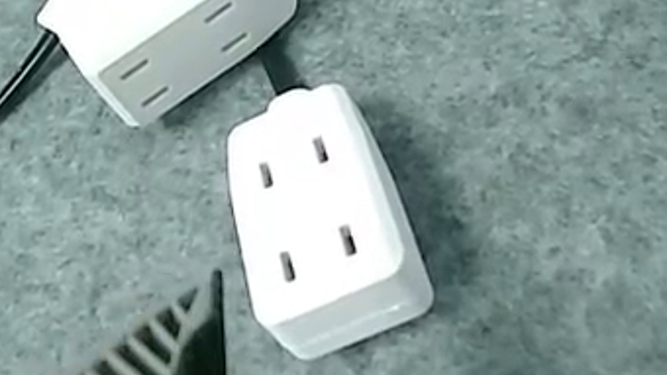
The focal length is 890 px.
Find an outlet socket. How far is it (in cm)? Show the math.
Pixel: (324, 216)
Edge pixels: (271, 100), (358, 340)
Apparent size = sqrt((358 - 271)^2 + (340 - 100)^2) = 255 px
Real size: about 4.8 cm
Depth = focal length * real size / apparent size = 890 * 4.8 / 255 = 16.8 cm
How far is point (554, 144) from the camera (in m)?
0.167
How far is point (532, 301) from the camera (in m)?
0.157
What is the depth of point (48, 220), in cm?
20.3
